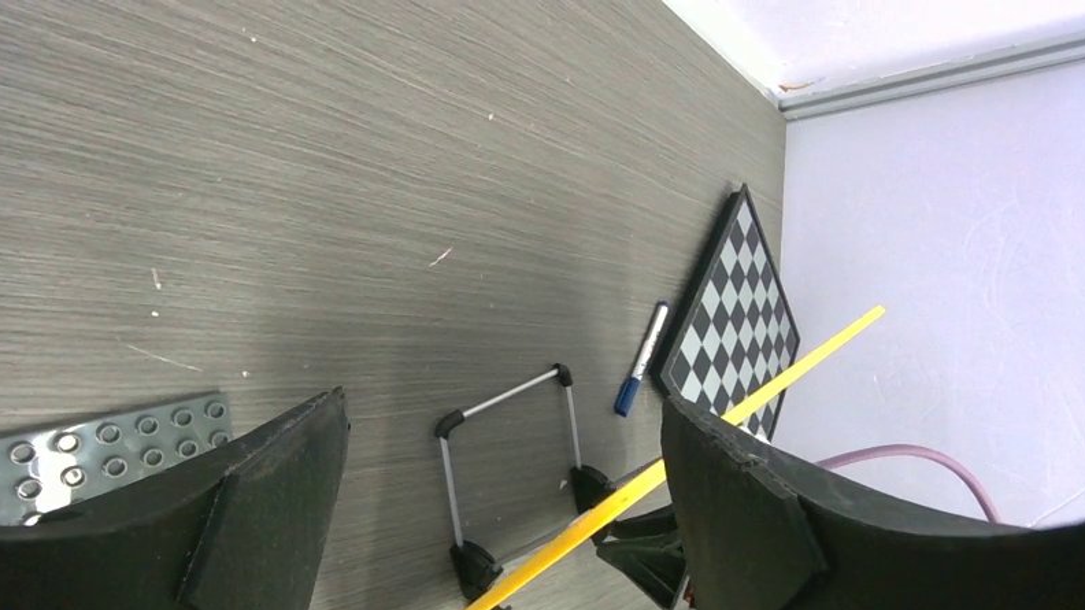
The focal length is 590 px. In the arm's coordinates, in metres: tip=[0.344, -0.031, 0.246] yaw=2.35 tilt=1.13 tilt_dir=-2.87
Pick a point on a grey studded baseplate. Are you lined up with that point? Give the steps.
Grey studded baseplate: pixel (10, 479)
Where the gripper would land, going straight down: (188, 377)
Error right in the image: about -0.072 m
Error up in the image: about -0.041 m
Image right, in the arm's axes = (cos(yaw), sin(yaw)) = (cos(2.35), sin(2.35)) = (-0.703, 0.711)
Image up, in the arm's axes = (-sin(yaw), cos(yaw)) = (-0.711, -0.703)
Move = error right * image right + error up * image up = -0.072 * (-0.703, 0.711) + (-0.041) * (-0.711, -0.703) = (0.080, -0.022) m
Goal = tip + move = (0.344, -0.031) + (0.080, -0.022) = (0.424, -0.053) m
Length of the move = sqrt(0.080^2 + (-0.022)^2) = 0.083 m
Lined up (within 0.02 m)? 0.083 >= 0.02, so no
